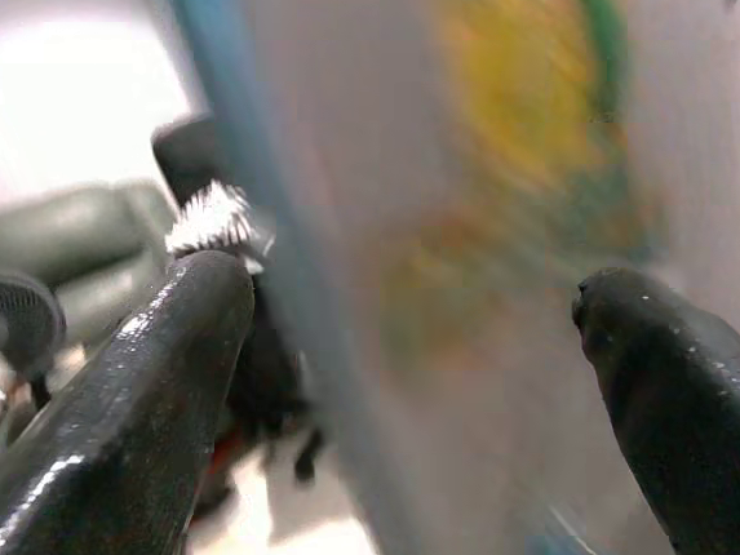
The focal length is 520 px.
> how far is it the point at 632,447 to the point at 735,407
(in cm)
Roughly 2.2 centimetres.
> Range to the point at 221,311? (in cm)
It's about 8.5 centimetres away.
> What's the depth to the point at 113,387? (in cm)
Roughly 6.2 centimetres from the viewpoint.
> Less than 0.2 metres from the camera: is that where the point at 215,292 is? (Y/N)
Y
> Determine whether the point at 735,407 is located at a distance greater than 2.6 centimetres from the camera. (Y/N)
Y
